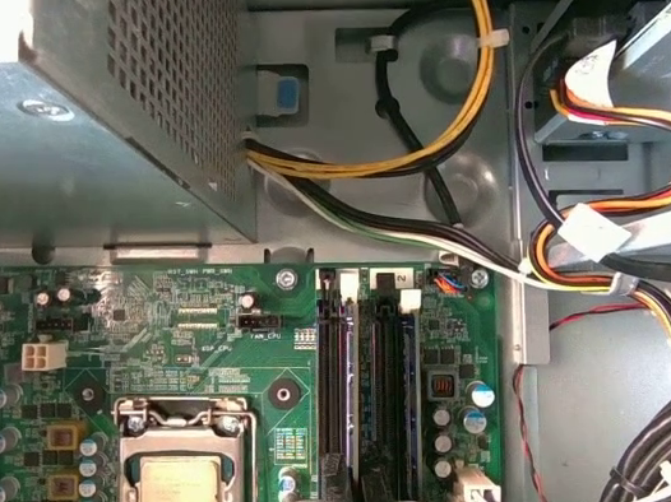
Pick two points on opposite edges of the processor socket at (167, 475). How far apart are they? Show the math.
True size: about 5.0 cm
Endpoints: (118, 477), (255, 472)
Apparent size = sqrt((255 - 118)^2 + (477 - 472)^2) = 137 px
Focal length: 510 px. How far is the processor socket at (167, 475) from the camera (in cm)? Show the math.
Depth = focal length * true size / apparent size = 510 * 5.0 / 137 = 18.6 cm
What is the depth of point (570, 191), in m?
0.198
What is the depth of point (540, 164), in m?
0.197
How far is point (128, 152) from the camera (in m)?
0.086
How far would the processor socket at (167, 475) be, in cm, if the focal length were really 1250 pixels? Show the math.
Depth = focal length * true size / apparent size = 1250 * 5.0 / 137 = 45.6 cm
